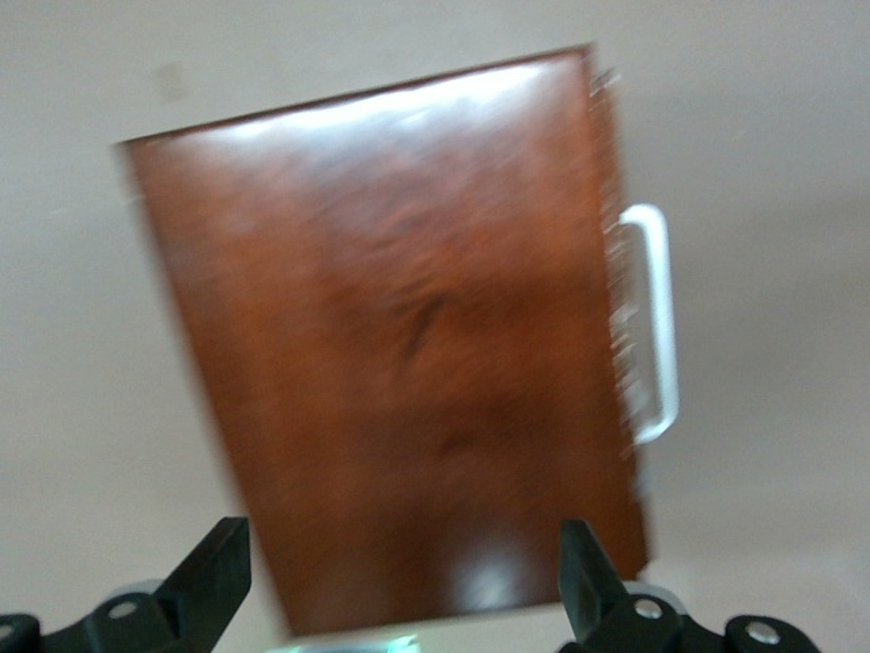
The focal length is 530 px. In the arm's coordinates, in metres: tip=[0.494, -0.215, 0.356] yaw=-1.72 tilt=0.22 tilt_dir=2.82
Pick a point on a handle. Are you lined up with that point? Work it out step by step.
Handle: pixel (642, 216)
Going straight down, the gripper lands at: (430, 358)
Gap right in the picture ≈ 0.187 m
Gap up in the picture ≈ 0.059 m
Picture right, in the arm's axes = (cos(yaw), sin(yaw)) = (cos(-1.72), sin(-1.72)) = (-0.149, -0.989)
Picture up, in the arm's axes = (-sin(yaw), cos(yaw)) = (0.989, -0.149)
Move = gap right × picture right + gap up × picture up = 0.187 × (-0.149, -0.989) + 0.059 × (0.989, -0.149) = (0.030, -0.194) m
Goal = tip + move = (0.494, -0.215) + (0.030, -0.194) = (0.524, -0.409) m
Distance to move = √(0.030² + (-0.194)²) = 0.196 m
Lined up (within 0.02 m)? 0.196 ≥ 0.02, so no
